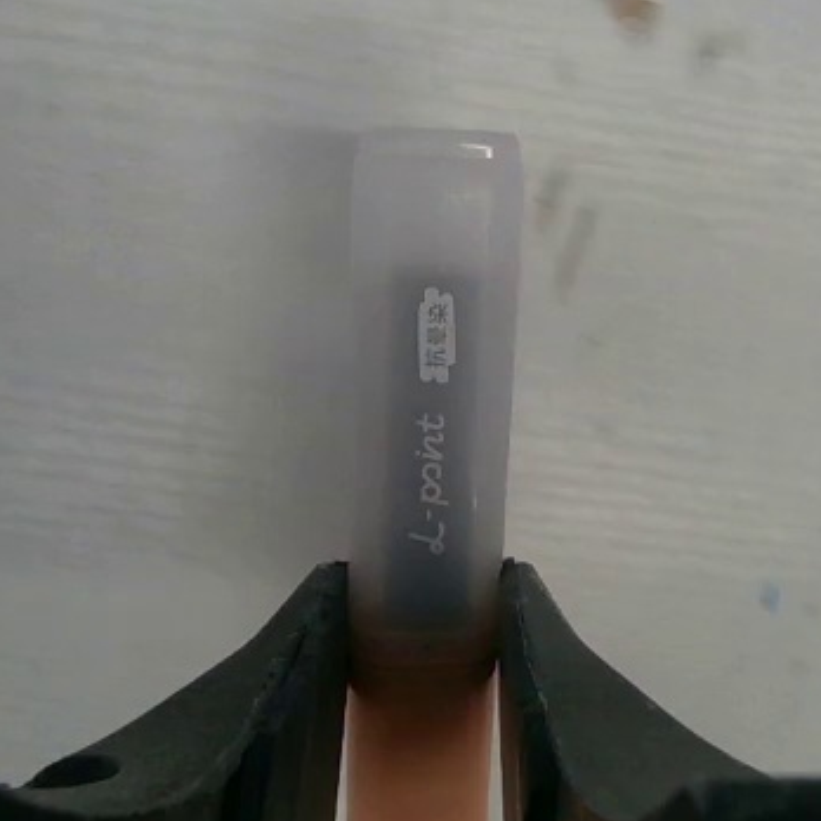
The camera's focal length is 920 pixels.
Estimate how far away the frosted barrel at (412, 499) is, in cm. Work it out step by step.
Real size: about 2.1 cm
Endpoints: (356, 499), (503, 500)
Size in the image = sqrt((503 - 356)^2 + (500 - 499)^2) = 147 px
Distance = focal length * real size / size in the image = 920 * 2.1 / 147 = 13.1 cm
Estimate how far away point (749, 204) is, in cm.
16.3
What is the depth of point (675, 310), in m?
0.167
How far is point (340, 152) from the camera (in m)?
0.151
